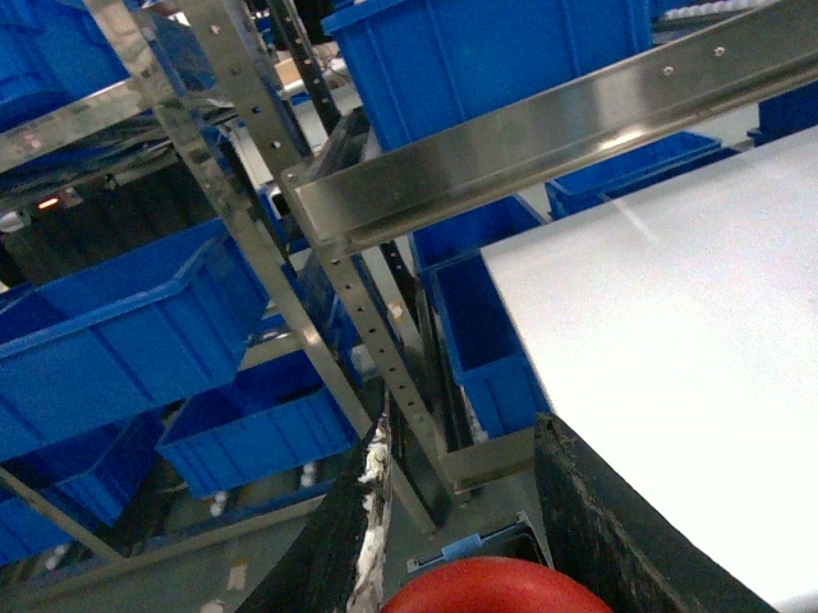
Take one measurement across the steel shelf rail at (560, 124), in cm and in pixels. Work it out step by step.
Real size ≈ 9.4 cm
Endpoints: (549, 91), (575, 168)
Size in pixels = √((575 - 549)² + (168 - 91)²) = 81 px
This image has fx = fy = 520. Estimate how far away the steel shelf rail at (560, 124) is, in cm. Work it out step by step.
Distance from the camera = focal length × real size / size in pixels = 520 × 9.4 / 81 = 60.3 cm
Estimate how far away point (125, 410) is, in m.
0.733
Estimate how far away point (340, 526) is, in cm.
7.0
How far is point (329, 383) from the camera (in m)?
0.886
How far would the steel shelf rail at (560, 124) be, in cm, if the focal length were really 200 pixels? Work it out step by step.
Distance from the camera = focal length × real size / size in pixels = 200 × 9.4 / 81 = 23.2 cm
